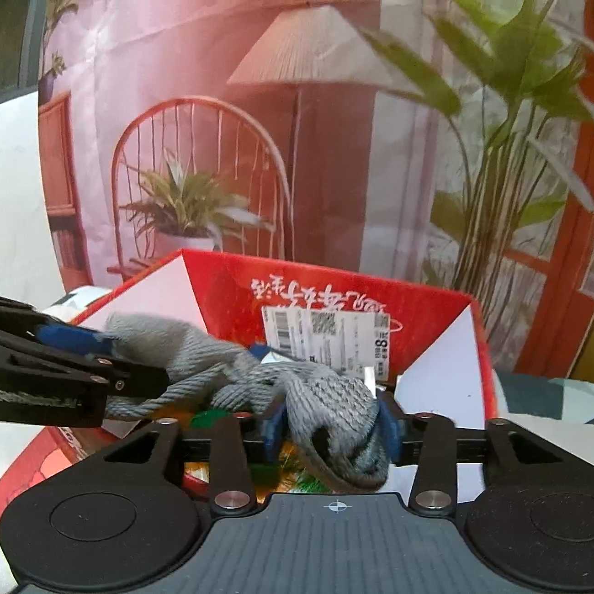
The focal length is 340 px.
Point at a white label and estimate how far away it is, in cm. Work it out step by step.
Pixel: (348, 341)
Edges: (266, 339), (389, 346)
Size in pixels = √((389 − 266)² + (346 − 339)²) = 123 px
Actual size ≈ 13.3 cm
Depth = focal length × actual size / size in pixels = 340 × 13.3 / 123 = 36.8 cm
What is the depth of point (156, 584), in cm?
3.3
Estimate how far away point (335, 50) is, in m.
0.363
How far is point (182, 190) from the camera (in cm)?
53.4
